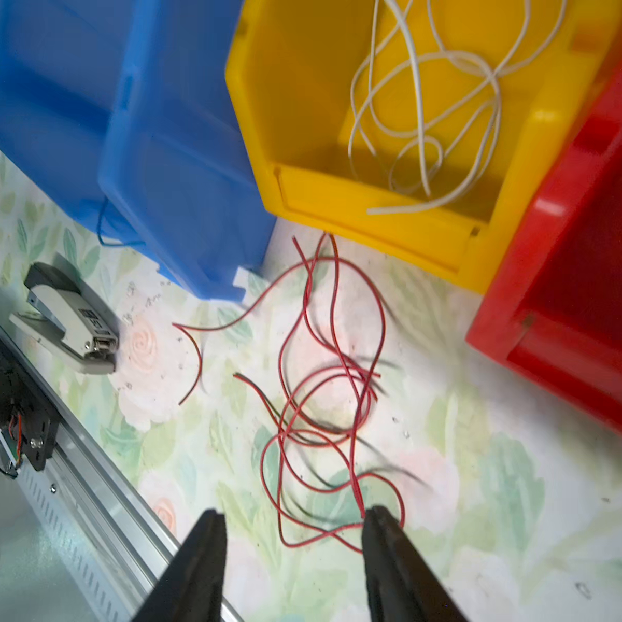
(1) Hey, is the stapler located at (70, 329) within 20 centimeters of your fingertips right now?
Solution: No
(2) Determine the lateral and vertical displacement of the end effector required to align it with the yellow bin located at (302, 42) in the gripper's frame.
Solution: 0.6 centimeters to the right, then 12.2 centimeters up
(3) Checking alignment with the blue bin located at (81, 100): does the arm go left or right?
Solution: Left
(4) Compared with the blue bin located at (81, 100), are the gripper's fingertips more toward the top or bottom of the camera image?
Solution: Bottom
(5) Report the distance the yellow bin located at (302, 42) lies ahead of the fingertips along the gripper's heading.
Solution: 12.5 centimeters
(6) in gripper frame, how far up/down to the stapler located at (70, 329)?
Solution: 5.7 centimeters down
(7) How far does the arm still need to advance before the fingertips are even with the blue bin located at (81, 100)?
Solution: 19.8 centimeters
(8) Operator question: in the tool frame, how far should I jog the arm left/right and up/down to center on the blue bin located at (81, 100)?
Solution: 13.4 centimeters to the left, then 10.7 centimeters up
